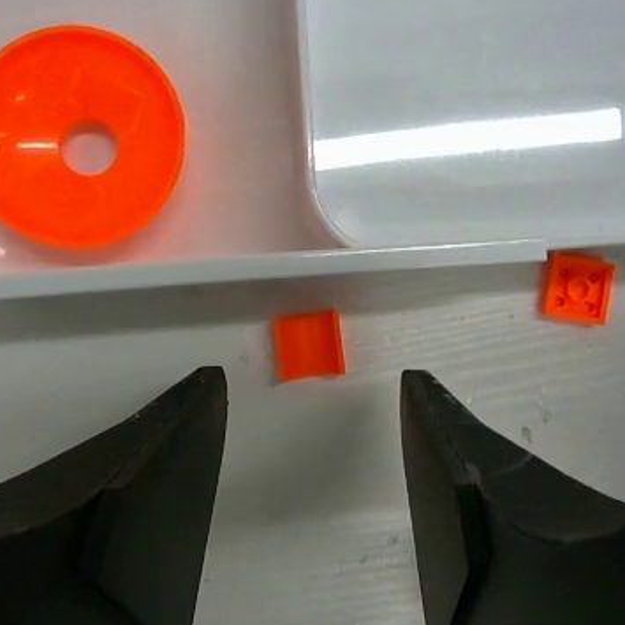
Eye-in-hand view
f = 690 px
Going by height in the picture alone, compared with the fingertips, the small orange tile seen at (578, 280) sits higher.
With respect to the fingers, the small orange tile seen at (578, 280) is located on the right.
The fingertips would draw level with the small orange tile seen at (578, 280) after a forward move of 3.3 centimetres.
